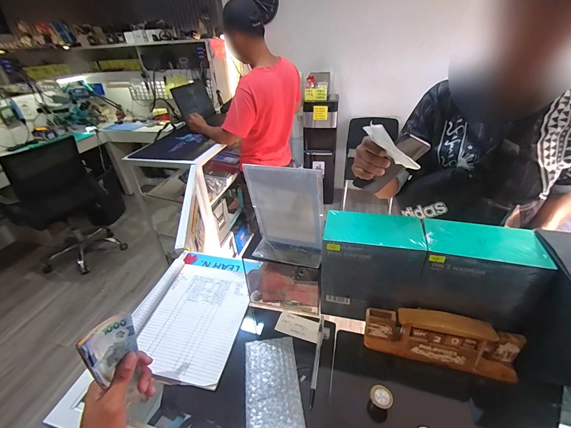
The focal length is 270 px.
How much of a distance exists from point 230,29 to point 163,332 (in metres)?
1.162

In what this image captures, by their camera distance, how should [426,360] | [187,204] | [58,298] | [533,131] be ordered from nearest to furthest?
1. [426,360]
2. [533,131]
3. [187,204]
4. [58,298]

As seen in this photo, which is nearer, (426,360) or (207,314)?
(426,360)

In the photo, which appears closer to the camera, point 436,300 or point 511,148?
point 436,300

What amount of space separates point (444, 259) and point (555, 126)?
1.746 ft

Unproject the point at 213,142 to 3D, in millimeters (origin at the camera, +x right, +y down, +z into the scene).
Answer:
(-395, -391, 1498)

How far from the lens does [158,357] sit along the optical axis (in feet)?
1.624

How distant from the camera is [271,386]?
44.8 cm

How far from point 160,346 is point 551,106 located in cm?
100.0

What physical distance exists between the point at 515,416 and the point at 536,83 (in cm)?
68.1

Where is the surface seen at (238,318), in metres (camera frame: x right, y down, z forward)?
(-0.095, 0.211, 0.554)

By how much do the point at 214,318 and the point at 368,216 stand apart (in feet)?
1.206

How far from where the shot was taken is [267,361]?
48.1 cm

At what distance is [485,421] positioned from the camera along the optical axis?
1.812ft

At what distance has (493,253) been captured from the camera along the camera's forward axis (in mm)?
407

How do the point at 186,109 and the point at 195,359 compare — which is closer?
the point at 195,359

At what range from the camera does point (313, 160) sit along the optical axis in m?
2.687

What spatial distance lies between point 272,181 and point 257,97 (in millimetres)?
1018

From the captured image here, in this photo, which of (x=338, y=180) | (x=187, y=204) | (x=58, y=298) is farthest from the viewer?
(x=338, y=180)

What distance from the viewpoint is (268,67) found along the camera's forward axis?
4.379ft

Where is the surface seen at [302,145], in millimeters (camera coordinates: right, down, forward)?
(170, -705, 2810)

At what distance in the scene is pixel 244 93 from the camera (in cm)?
127.0

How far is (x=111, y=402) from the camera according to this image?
0.364 metres
